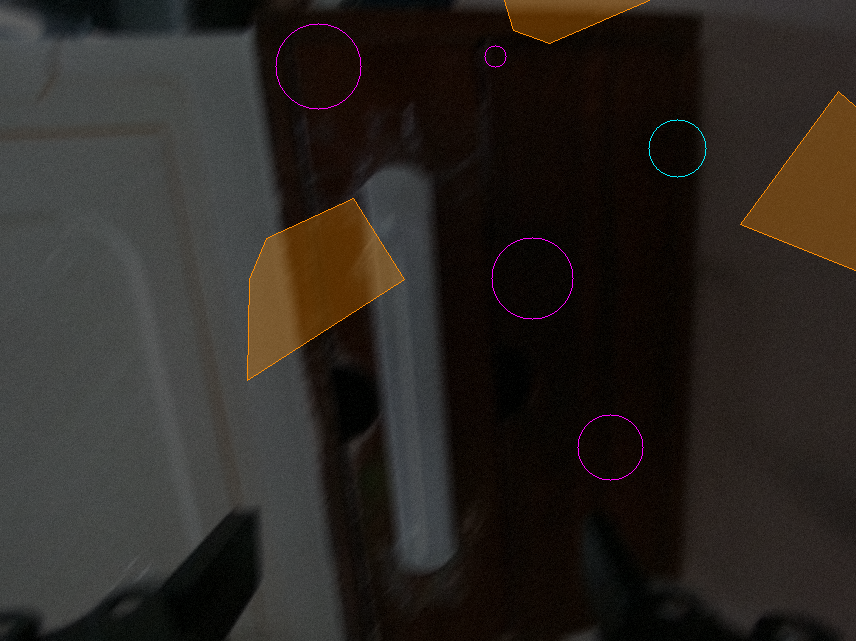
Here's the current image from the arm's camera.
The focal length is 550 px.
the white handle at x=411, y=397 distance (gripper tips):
8 cm.
